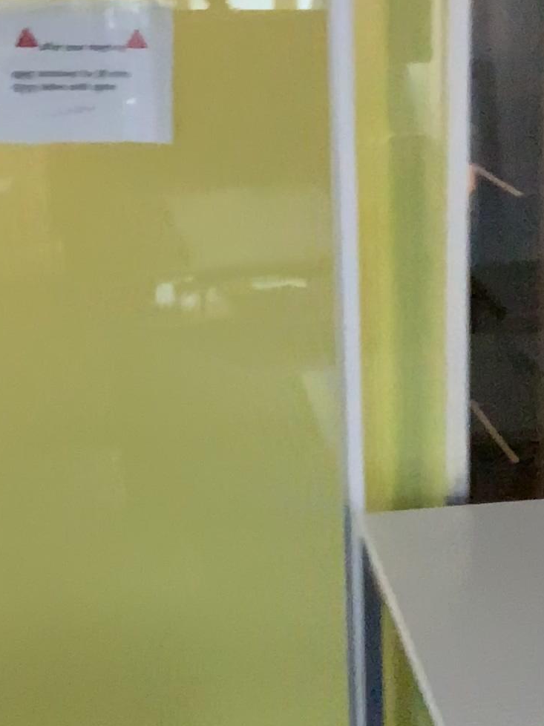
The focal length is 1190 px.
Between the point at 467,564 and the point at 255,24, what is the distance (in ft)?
2.98

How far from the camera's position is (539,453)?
2970 millimetres

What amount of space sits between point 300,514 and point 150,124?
29.4 inches

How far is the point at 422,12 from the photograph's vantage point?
6.22 feet

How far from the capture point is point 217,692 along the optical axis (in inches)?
88.8

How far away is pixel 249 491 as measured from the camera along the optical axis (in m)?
2.13

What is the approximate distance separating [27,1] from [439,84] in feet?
2.22

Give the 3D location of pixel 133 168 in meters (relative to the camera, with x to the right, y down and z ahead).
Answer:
(-0.23, -0.31, 1.91)

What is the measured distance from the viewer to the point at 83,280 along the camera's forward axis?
6.45 ft

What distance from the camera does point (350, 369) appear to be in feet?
6.64

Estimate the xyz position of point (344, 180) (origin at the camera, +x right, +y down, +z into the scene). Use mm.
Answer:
(118, -295, 1905)

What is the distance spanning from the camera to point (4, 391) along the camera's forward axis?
6.61 ft

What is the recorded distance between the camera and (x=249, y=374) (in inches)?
81.0

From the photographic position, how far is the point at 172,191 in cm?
194

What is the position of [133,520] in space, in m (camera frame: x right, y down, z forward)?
(-0.24, 0.27, 2.12)
